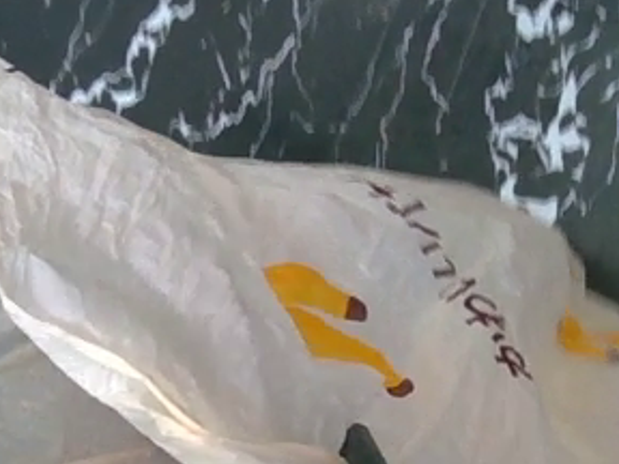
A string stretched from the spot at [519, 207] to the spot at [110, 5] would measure 249 mm.
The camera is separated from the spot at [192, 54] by 489 mm.
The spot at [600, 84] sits 395 mm from the camera.
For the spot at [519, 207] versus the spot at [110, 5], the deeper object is the spot at [110, 5].
